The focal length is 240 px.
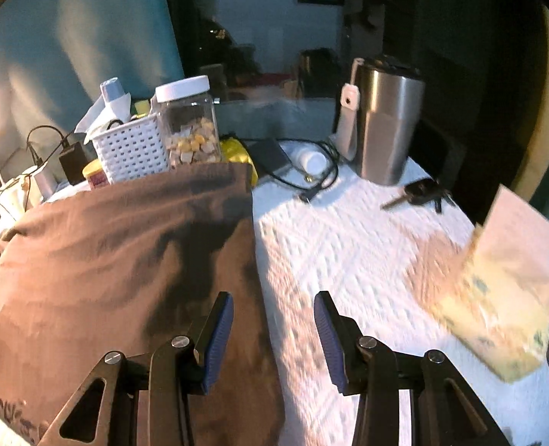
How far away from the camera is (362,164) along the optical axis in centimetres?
29.5

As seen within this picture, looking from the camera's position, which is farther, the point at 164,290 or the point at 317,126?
the point at 317,126

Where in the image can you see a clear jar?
[190, 126]

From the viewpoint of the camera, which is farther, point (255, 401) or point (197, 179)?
point (197, 179)

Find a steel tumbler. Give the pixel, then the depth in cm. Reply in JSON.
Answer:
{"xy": [388, 122], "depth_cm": 23.8}

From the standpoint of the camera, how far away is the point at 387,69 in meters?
0.198

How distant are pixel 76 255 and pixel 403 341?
0.342m

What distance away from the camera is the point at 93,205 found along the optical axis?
9.00 inches

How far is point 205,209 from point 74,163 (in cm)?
28.7

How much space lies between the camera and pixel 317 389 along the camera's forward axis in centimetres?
12.6

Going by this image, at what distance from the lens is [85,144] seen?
0.293 meters

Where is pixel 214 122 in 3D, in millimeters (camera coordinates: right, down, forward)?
(-69, -118, 255)

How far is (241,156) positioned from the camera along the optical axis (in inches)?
10.78

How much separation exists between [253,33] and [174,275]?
1.386 feet

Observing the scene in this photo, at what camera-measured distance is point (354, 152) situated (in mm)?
294

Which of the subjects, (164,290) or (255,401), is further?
(164,290)

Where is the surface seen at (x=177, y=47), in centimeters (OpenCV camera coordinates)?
(-13.1, -24.2, 24.0)

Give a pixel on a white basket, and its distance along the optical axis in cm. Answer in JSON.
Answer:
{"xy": [130, 153], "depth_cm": 24.7}

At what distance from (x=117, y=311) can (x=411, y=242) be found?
28.5 cm

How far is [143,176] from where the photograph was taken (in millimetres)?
269
